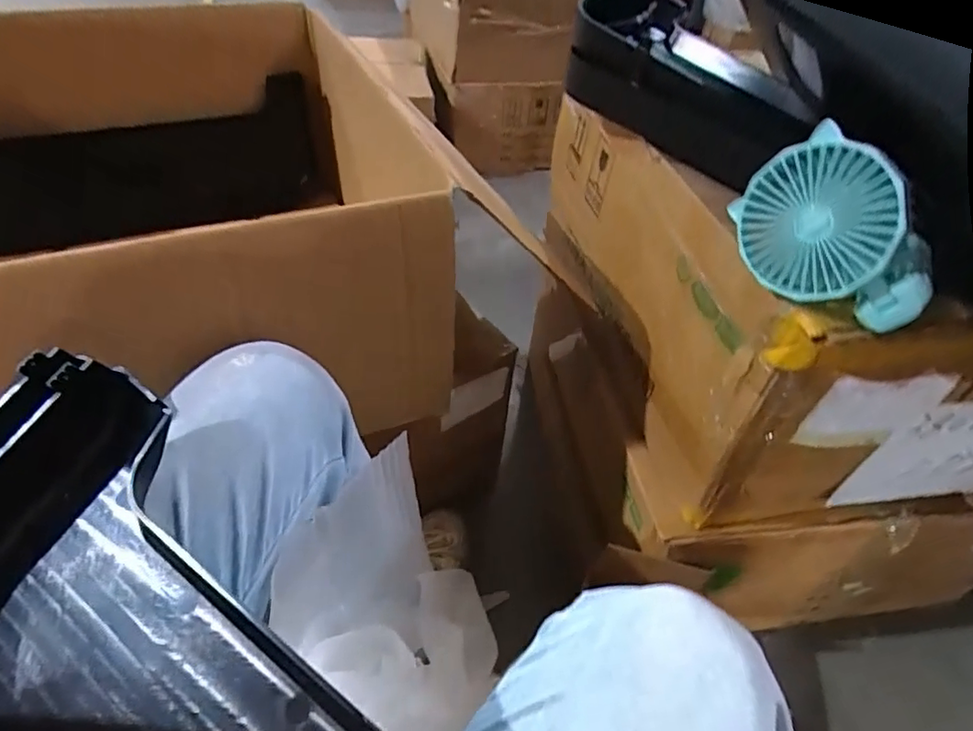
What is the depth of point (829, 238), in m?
0.358
